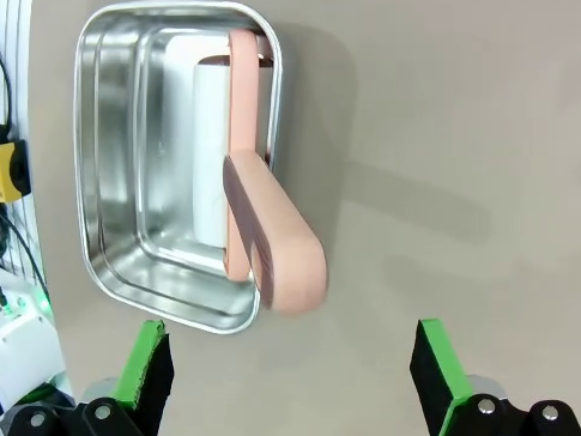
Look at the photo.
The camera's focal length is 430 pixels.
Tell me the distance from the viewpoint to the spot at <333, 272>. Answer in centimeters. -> 27.8cm
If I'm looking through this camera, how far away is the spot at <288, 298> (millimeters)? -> 115mm
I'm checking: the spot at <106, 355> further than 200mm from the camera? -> yes
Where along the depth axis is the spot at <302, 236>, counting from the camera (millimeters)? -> 118mm
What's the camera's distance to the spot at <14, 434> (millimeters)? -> 77mm
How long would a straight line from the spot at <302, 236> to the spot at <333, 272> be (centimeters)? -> 16.5cm
